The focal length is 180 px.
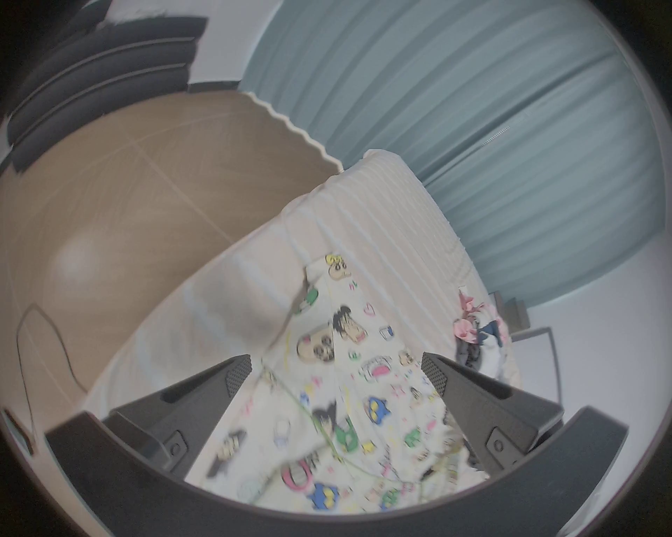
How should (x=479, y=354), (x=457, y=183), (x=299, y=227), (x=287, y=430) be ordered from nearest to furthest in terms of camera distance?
1. (x=287, y=430)
2. (x=299, y=227)
3. (x=479, y=354)
4. (x=457, y=183)

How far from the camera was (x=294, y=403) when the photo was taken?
6.68 inches

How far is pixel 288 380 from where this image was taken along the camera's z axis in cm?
15.6

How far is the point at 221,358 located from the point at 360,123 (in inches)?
55.70

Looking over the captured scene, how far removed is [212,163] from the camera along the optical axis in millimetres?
681

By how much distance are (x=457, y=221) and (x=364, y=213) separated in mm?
1171

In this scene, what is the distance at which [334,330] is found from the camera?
0.240 m

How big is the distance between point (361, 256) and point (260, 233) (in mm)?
184

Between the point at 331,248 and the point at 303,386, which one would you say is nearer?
the point at 303,386

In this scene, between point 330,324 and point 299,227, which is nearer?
point 330,324

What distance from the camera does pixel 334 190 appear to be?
1.287ft

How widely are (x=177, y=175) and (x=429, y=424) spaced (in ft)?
3.739

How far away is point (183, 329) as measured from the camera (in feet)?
0.469

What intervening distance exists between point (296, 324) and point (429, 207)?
2.884 feet

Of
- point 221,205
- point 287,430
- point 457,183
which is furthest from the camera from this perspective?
point 457,183

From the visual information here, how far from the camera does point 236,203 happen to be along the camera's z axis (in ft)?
2.272

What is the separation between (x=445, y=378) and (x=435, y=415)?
0.365 metres

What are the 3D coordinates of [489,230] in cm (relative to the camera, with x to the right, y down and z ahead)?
(116.8, -28.7, 110.3)

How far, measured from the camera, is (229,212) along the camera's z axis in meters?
0.662

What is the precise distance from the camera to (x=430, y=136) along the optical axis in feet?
2.956

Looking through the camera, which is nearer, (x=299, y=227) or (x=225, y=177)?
(x=299, y=227)

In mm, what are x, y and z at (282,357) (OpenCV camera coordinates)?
(-54, 92, 173)

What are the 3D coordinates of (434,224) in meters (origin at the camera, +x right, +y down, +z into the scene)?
(0.442, -0.197, 0.739)
